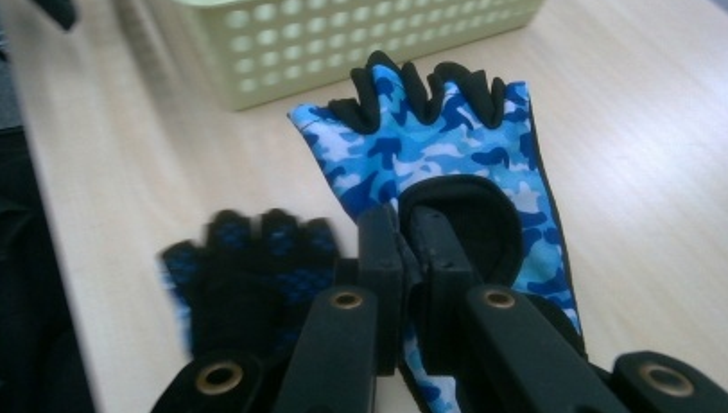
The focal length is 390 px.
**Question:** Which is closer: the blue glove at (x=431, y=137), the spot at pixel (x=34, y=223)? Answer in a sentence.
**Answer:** Between the blue glove at (x=431, y=137) and the spot at pixel (x=34, y=223), the lens is nearest to the blue glove at (x=431, y=137).

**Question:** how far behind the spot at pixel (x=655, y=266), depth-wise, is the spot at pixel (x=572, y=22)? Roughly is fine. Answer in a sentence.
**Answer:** The offset in depth of the spot at pixel (x=572, y=22) relative to the spot at pixel (x=655, y=266) is 110 mm.

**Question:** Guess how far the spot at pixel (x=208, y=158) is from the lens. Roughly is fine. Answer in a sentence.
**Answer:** The camera's distance to the spot at pixel (x=208, y=158) comes out to 238 mm.

